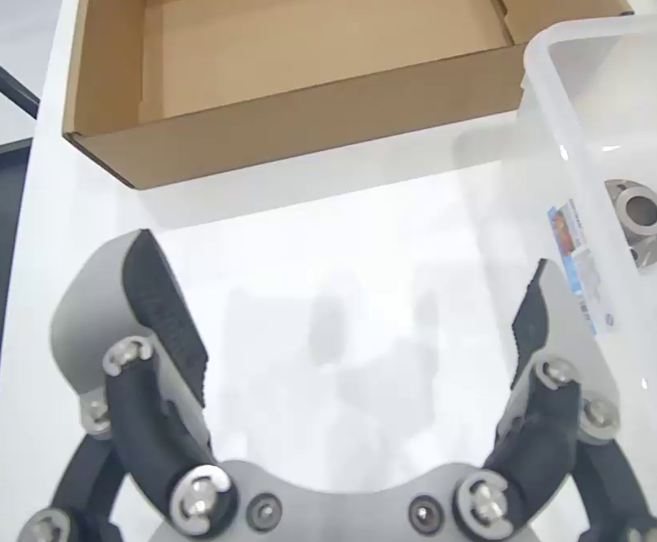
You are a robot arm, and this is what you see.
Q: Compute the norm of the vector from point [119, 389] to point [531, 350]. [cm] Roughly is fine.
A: roughly 10 centimeters
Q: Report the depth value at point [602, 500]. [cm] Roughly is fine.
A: roughly 7 centimeters
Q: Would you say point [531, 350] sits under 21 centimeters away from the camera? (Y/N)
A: Y
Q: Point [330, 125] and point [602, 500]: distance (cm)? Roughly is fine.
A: roughly 22 centimeters
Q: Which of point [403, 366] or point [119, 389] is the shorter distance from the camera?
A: point [119, 389]
